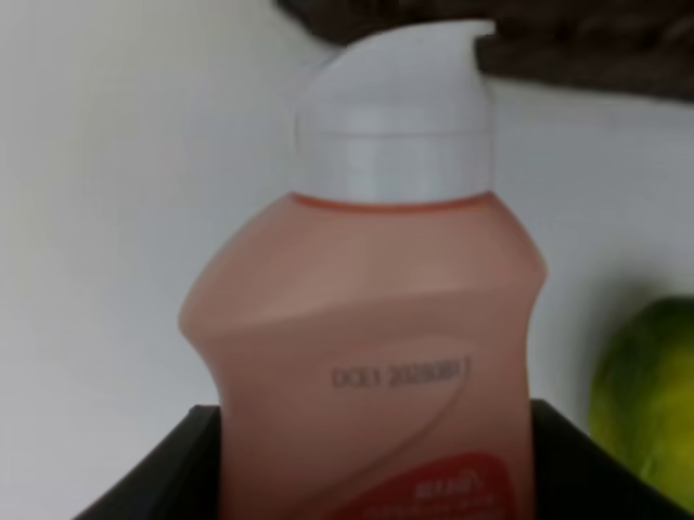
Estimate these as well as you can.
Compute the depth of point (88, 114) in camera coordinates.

0.231 meters

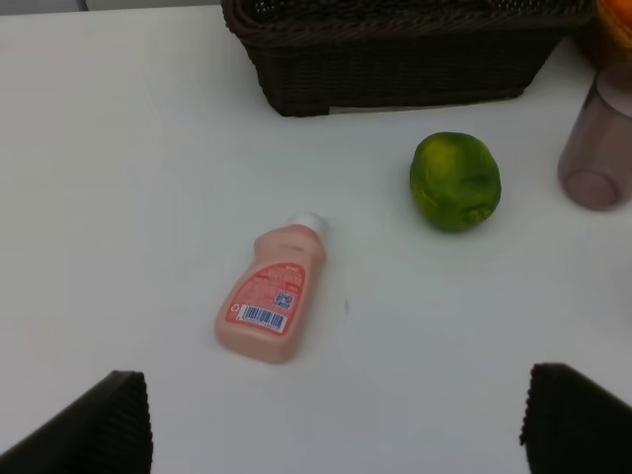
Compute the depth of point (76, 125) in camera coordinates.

0.526 meters

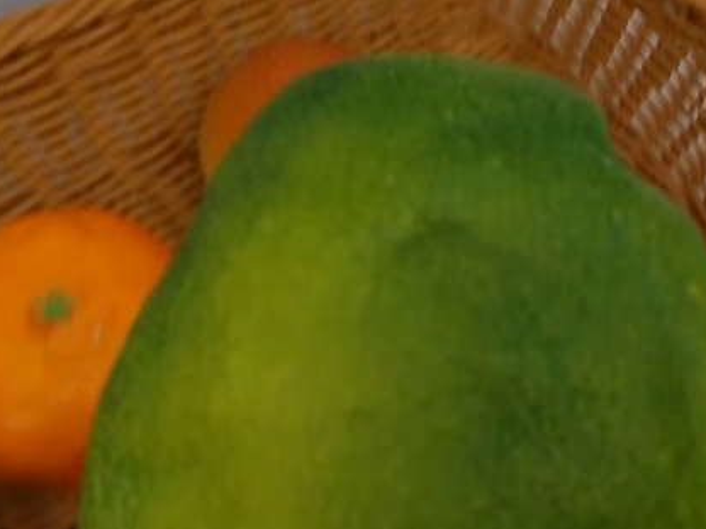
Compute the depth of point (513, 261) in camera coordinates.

0.073 meters

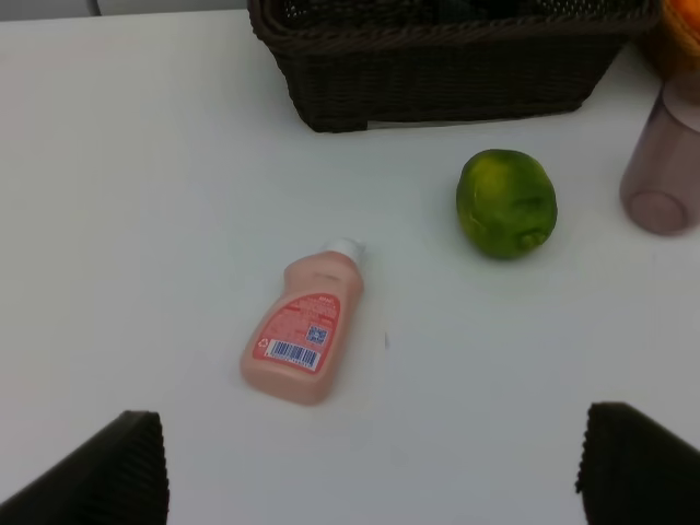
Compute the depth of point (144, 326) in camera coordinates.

0.416 meters

